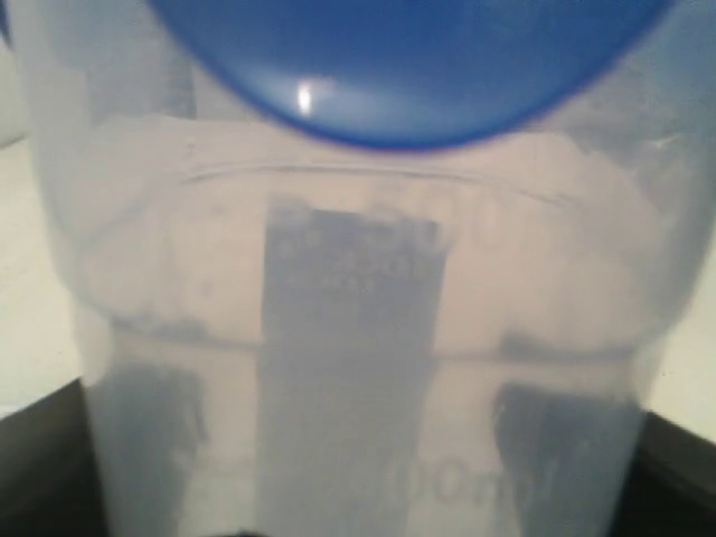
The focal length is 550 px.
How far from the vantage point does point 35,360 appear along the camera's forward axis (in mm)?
265

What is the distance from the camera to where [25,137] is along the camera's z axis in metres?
0.620

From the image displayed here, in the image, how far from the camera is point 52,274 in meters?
0.342

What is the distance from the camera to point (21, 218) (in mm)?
417

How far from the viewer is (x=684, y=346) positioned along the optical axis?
0.299m

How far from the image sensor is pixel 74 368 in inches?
10.32

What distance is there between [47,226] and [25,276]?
3.17 inches

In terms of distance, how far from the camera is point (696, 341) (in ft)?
0.997

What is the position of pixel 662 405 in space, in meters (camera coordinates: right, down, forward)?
(0.141, 0.074, 0.255)

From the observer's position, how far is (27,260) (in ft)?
1.169

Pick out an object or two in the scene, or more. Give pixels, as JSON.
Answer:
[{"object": "container wall", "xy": [358, 336]}, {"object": "lid", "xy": [413, 66]}]

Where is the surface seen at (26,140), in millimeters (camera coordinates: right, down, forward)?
(-361, -113, 609)

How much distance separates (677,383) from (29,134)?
65.9cm
